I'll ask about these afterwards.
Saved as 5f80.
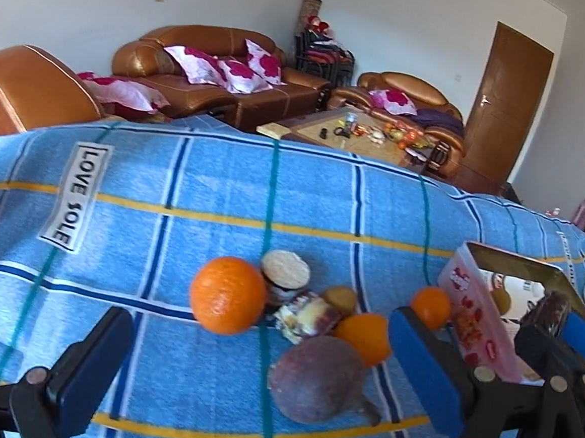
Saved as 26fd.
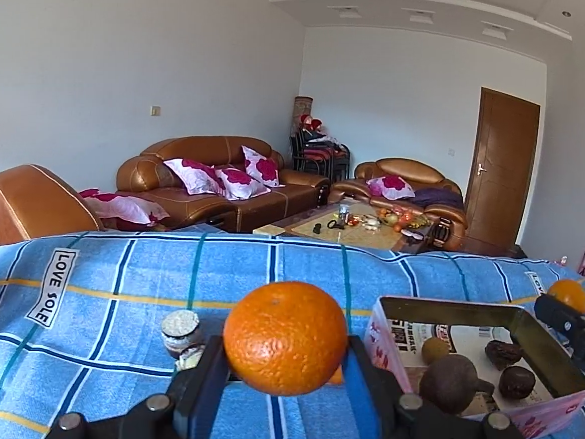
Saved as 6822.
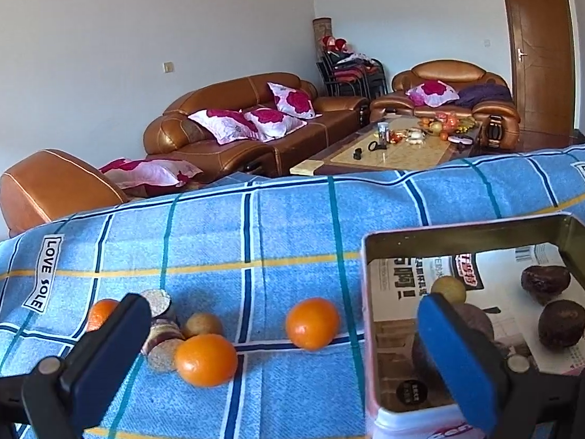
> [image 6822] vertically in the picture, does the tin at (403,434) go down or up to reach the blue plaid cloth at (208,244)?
Up.
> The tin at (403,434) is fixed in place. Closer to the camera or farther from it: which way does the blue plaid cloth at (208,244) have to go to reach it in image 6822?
Closer.
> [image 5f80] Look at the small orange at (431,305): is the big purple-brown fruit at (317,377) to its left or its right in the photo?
Left.
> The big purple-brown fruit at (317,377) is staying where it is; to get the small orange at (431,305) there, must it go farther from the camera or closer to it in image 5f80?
Closer.
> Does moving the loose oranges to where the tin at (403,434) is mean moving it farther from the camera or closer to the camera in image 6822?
Closer.
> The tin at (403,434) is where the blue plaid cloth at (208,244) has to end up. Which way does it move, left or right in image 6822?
Right.
